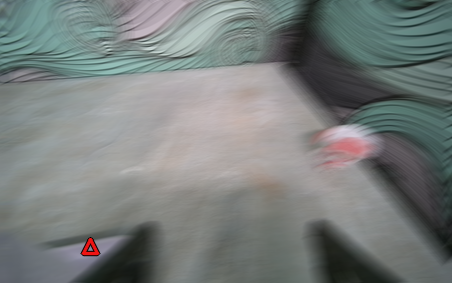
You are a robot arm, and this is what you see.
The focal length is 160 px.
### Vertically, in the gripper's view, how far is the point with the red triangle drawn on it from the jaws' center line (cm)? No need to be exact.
The up/down offset of the point with the red triangle drawn on it from the tool axis, in the tool frame, is 6 centimeters down.

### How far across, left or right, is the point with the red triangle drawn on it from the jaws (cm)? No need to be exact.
I need to move sideways to line up with the point with the red triangle drawn on it, and the move is 13 centimeters to the left.

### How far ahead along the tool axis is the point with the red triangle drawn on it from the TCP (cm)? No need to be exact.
Only counting the approach direction, the point with the red triangle drawn on it is forward of the fingertip plane by 3 centimeters.

